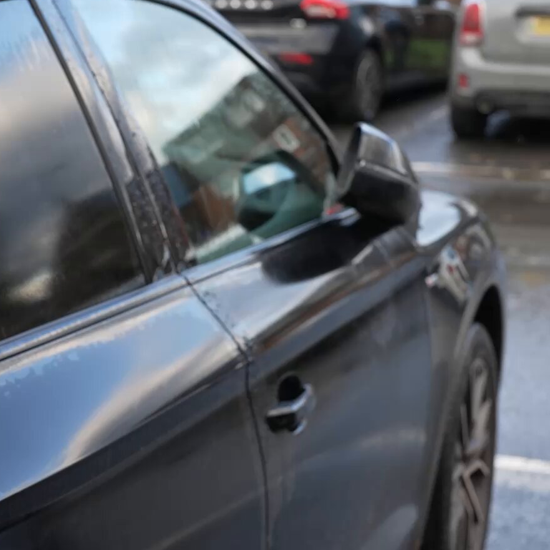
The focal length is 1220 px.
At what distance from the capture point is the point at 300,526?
2.00m

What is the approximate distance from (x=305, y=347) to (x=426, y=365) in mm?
674

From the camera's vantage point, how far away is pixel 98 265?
1.81m

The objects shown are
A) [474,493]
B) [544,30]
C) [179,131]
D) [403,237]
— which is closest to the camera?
[179,131]

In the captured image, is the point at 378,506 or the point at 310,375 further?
the point at 378,506

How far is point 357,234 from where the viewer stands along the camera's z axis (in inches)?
99.5

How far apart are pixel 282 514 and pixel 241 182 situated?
76 cm

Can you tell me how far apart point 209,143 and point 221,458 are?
807 millimetres

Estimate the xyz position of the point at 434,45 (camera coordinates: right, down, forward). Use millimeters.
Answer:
(1784, -2565, 13723)

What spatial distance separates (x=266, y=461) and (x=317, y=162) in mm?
1097

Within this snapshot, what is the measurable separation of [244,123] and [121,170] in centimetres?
62

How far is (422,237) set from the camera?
9.25 feet

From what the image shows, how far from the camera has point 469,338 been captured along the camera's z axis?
3.01 m

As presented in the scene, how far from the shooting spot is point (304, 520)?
79.3 inches

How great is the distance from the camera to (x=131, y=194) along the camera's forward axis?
1937mm

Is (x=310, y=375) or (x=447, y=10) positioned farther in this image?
(x=447, y=10)

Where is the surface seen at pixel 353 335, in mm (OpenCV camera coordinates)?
(146, 113, 2264)

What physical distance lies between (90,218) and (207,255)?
322mm

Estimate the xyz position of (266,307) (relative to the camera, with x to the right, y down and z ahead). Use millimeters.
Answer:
(-14, 53, 2010)

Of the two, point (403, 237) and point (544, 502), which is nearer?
point (403, 237)

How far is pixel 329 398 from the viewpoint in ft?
6.96

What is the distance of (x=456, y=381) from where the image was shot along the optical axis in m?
2.89

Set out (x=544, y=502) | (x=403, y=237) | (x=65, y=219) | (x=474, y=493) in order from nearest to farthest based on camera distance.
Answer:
(x=65, y=219)
(x=403, y=237)
(x=474, y=493)
(x=544, y=502)
